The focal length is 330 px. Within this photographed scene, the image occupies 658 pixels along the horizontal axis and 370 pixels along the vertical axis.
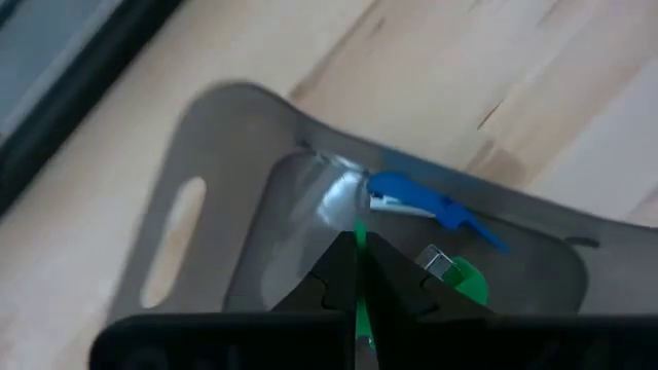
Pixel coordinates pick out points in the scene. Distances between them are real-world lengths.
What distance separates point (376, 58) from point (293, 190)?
89mm

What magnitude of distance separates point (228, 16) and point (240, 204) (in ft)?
0.393

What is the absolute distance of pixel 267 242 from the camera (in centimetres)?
19.0

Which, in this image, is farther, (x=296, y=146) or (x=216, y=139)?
(x=296, y=146)

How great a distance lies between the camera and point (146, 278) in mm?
127

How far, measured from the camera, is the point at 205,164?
0.431 feet

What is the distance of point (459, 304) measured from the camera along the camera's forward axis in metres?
0.062

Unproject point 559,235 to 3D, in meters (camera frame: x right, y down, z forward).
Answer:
(0.115, 0.024, 0.166)

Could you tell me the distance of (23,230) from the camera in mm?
220

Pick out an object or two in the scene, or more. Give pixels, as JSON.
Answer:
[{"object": "green remover", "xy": [361, 307]}]

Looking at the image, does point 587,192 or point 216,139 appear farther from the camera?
point 587,192

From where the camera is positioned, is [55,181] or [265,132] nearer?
[265,132]

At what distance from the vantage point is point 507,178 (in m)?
0.174

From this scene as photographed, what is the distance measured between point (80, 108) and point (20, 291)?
127 millimetres

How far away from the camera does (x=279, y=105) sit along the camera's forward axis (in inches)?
4.77

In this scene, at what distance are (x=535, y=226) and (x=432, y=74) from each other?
9.6 cm

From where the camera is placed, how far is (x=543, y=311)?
0.546 feet

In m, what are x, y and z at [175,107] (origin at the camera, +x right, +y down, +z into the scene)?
(-0.097, -0.050, 0.207)
